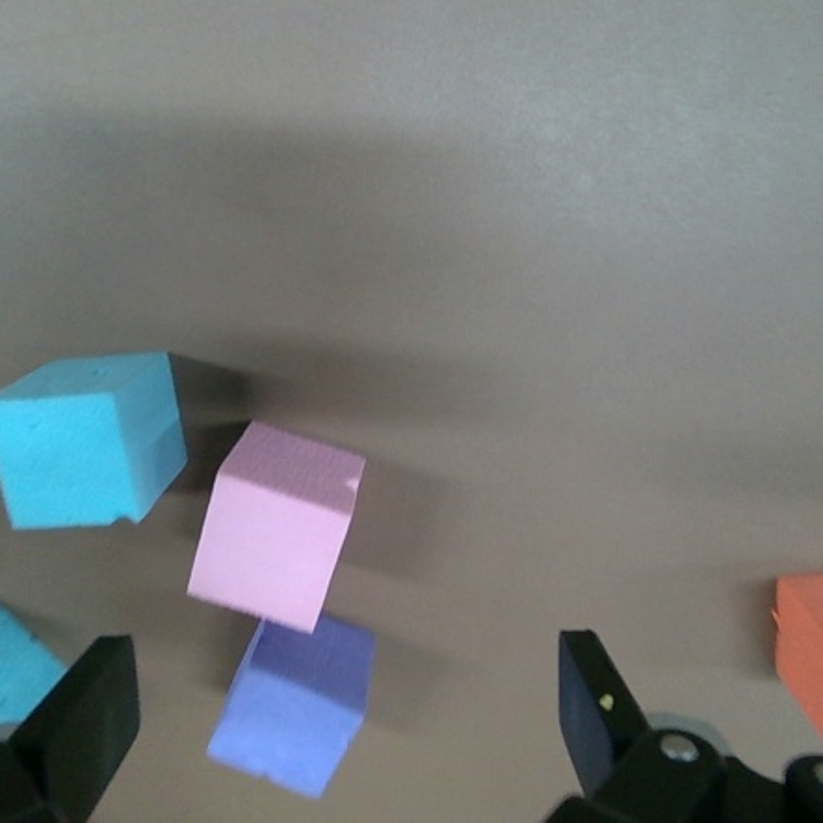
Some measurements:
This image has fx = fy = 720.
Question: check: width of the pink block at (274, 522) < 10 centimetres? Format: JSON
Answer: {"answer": true}

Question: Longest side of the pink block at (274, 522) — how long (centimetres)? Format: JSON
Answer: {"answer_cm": 8.4}

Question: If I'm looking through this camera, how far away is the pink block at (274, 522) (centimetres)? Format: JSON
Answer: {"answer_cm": 30.4}

